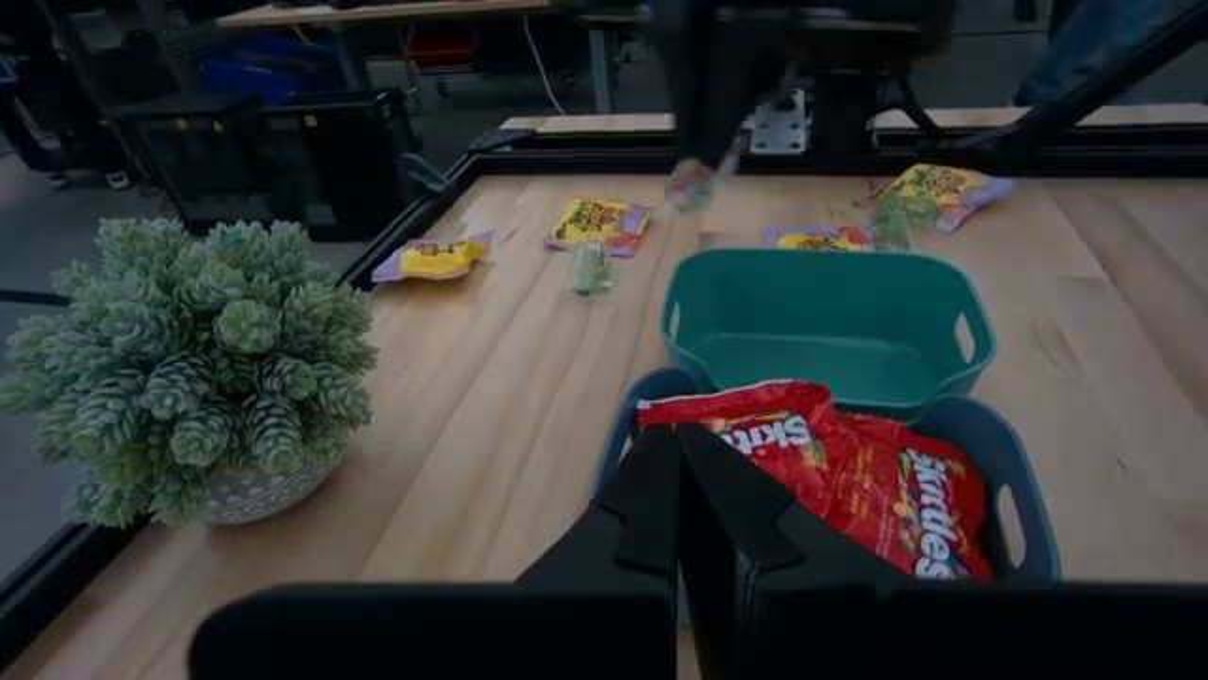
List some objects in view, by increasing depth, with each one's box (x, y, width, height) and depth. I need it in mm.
red Skittles bag: [827, 414, 166, 166], 219 mm
red Skittles bag: [636, 380, 211, 138], 237 mm
blue plastic basket: [593, 368, 468, 212], 238 mm
green potted plant: [0, 219, 376, 306], 243 mm
teal plastic basket: [663, 249, 332, 170], 358 mm
wooden desk: [8, 176, 1200, 504], 372 mm
yellow candy bag: [372, 234, 119, 49], 471 mm
yellow candy bag: [545, 198, 106, 59], 511 mm
black storage bin: [260, 89, 153, 153], 2273 mm
black storage bin: [121, 94, 164, 140], 2424 mm
blue plastic basket: [198, 36, 146, 70], 2837 mm

